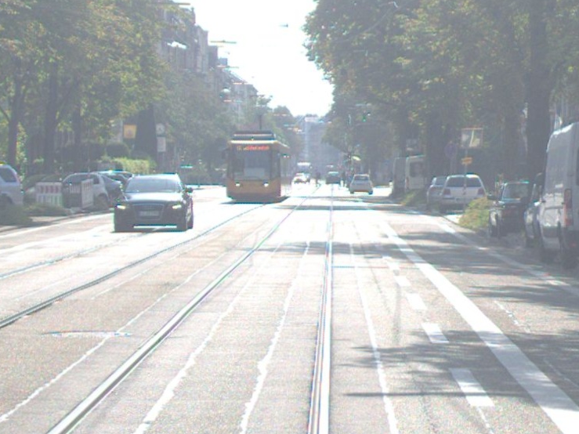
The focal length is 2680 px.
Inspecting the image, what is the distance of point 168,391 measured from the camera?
17837 mm

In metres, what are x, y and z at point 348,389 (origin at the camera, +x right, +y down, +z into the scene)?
(0.41, 1.19, 18.67)

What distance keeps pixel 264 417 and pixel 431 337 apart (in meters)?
7.40

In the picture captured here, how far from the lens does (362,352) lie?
21226mm

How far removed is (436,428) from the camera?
15.3 m

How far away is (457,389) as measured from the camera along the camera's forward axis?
1794 centimetres

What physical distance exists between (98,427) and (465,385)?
12.1 feet

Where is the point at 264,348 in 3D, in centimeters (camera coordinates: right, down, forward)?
(-21, 107, 2194)

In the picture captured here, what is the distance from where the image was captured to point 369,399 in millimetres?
17365

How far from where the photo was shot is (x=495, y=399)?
56.9 feet

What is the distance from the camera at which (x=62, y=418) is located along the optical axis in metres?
15.8

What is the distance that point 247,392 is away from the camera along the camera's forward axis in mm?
17739

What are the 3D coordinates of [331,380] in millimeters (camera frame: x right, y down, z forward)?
(292, 1126, 18659)

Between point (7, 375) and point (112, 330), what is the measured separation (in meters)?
4.98

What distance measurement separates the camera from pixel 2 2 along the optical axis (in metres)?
73.3
